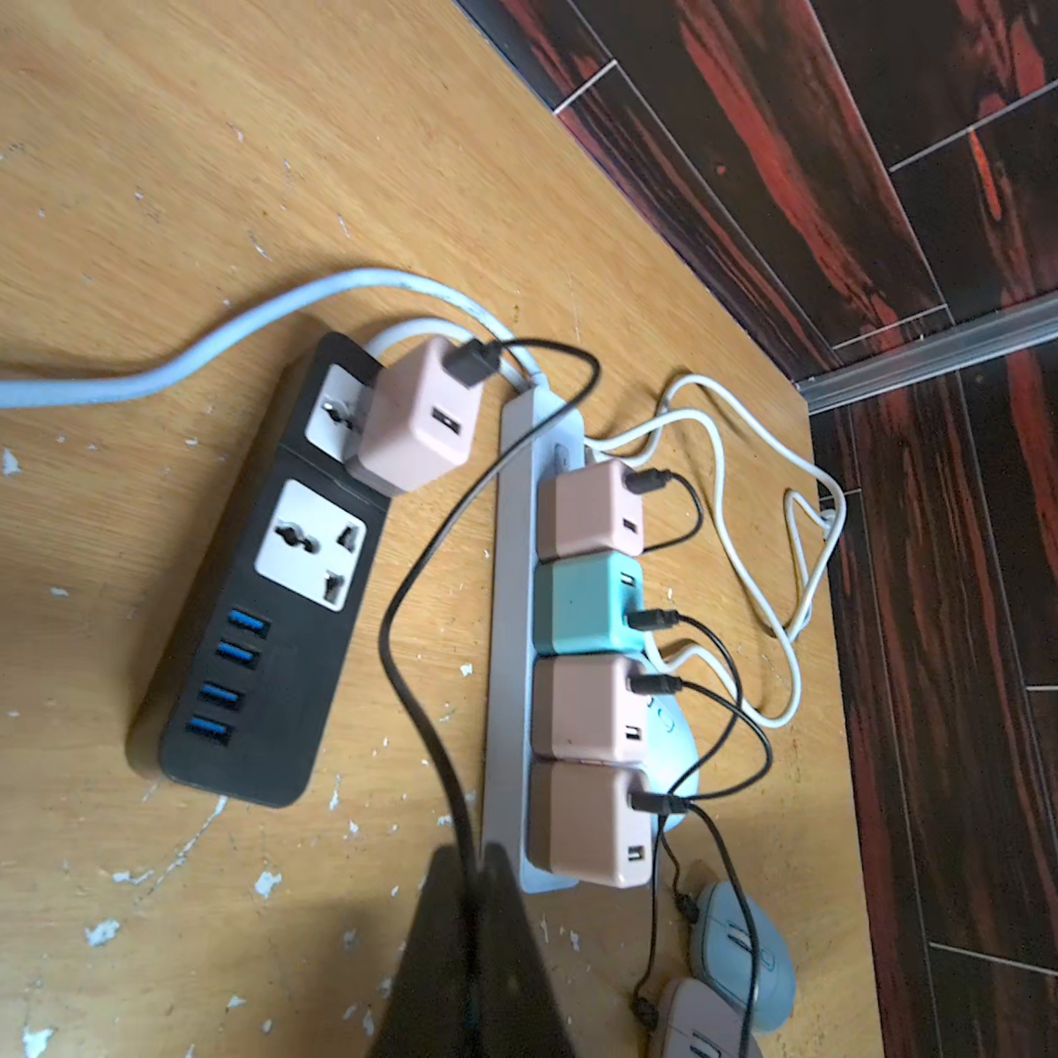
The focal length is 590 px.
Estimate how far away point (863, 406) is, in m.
0.74
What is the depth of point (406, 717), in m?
0.26
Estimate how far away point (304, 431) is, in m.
0.21
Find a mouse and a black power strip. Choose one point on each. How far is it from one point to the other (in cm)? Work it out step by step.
Mouse: at (721, 957), depth ≈ 35.1 cm
Black power strip: at (234, 714), depth ≈ 17.6 cm
Difference in the image plane ≈ 28.8 cm
Depth difference = 35.1 - 17.6 = 17.5 cm
Total distance = √(difference in the image plane² + depth difference²) = √(28.8² + 17.5²) = 33.7 cm
